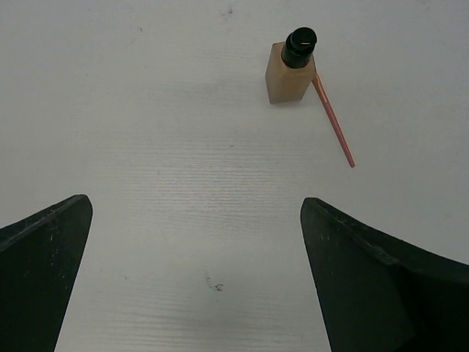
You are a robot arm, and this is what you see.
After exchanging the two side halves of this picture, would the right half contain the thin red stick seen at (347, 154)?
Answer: No.
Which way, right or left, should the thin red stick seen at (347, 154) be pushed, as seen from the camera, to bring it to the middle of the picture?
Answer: Left.
